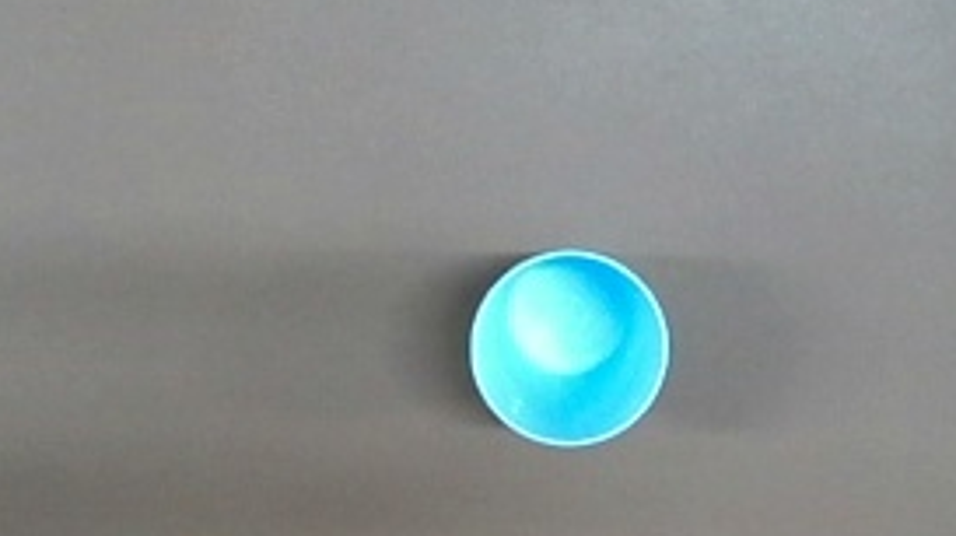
More than 16 cm wide: is that true of the blue cup at pixel (572, 338)? Answer yes or no. Answer: No
How far off is the blue cup at pixel (572, 338) from whoever took this picture (centimeters)? Answer: About 60.2 cm
